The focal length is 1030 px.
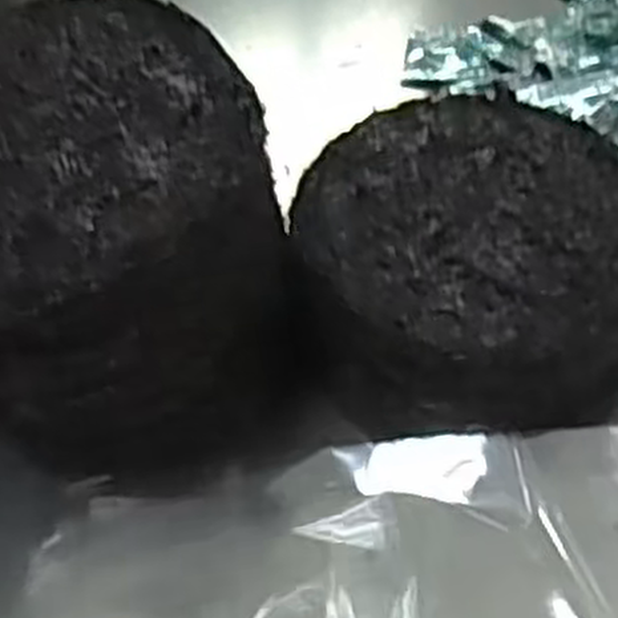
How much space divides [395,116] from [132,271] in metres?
0.243

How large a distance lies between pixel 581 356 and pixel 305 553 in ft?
0.558

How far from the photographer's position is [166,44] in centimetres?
53.5

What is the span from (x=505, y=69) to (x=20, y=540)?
19.97 inches

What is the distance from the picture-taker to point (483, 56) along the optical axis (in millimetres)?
827

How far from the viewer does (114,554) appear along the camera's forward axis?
1.821 feet

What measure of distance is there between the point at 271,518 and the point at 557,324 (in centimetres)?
18.1

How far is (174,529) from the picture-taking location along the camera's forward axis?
22.01 inches

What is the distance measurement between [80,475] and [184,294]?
16.3 centimetres

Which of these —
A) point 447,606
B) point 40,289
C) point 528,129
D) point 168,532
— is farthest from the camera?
point 528,129

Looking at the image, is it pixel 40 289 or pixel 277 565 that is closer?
pixel 40 289

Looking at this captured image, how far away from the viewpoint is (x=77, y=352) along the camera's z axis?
487mm

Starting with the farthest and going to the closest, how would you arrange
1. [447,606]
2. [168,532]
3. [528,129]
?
[528,129]
[168,532]
[447,606]

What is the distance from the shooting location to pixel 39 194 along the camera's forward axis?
49.5cm

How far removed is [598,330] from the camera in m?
0.518

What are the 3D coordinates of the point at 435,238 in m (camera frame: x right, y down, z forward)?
(0.071, -0.040, 0.578)

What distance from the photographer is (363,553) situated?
0.507 m

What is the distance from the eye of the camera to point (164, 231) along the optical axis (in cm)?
46.4

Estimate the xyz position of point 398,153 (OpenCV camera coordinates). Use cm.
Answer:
(5.3, -9.3, 61.7)

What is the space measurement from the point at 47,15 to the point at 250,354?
21.8 cm

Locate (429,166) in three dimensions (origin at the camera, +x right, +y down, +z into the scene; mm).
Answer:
(72, -84, 612)

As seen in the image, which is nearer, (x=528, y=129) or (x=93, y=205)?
(x=93, y=205)
